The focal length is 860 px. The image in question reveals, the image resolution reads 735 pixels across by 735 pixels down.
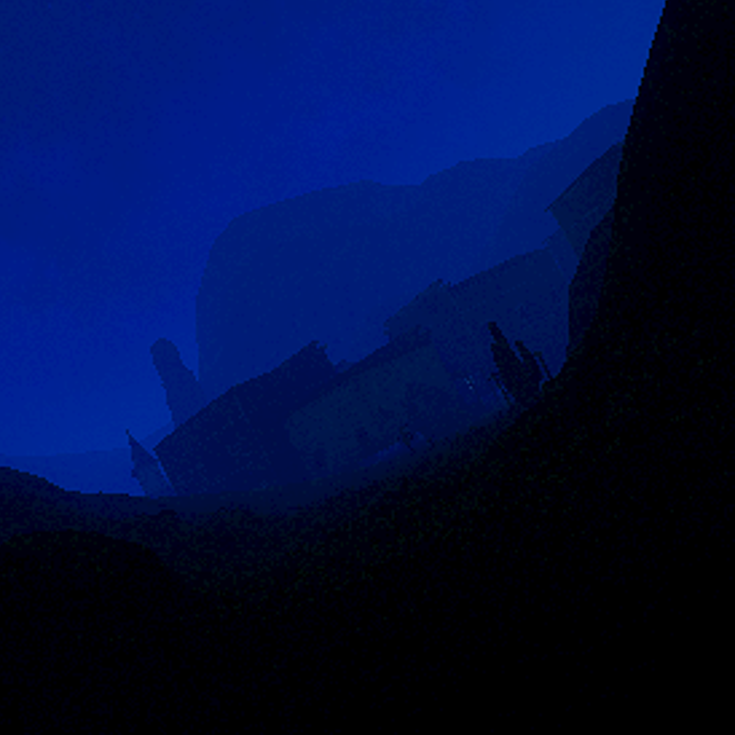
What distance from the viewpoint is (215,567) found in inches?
1012

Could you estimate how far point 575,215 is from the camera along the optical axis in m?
64.9

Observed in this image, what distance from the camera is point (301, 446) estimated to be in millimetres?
73869

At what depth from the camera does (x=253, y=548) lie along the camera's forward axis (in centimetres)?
2962

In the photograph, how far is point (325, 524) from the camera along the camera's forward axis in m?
29.7

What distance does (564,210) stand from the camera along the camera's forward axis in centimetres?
6569

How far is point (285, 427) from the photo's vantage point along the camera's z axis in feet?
245

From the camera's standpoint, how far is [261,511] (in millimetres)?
48423

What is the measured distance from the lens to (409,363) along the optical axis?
238ft
